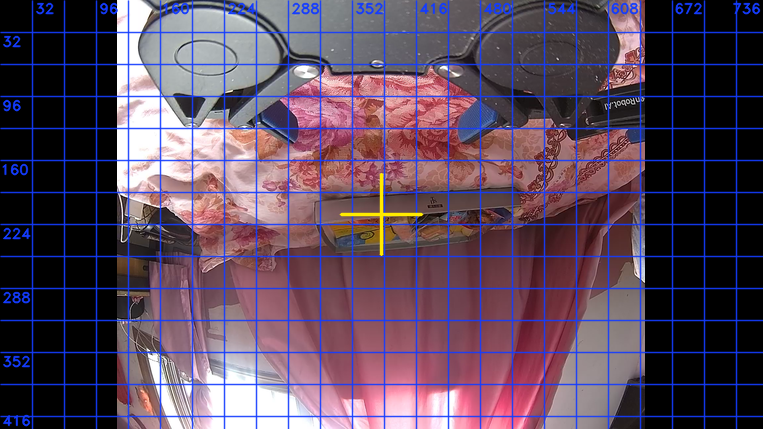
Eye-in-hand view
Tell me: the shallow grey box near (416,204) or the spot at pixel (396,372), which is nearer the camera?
shallow grey box near (416,204)
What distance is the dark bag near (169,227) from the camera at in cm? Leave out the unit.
48.7
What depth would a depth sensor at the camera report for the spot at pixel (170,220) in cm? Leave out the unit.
48.9
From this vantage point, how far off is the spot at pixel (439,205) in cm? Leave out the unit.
36.9
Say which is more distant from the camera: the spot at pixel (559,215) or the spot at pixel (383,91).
spot at pixel (559,215)
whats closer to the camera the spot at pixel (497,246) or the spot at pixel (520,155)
spot at pixel (520,155)
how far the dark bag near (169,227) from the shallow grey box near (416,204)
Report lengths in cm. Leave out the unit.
63.9
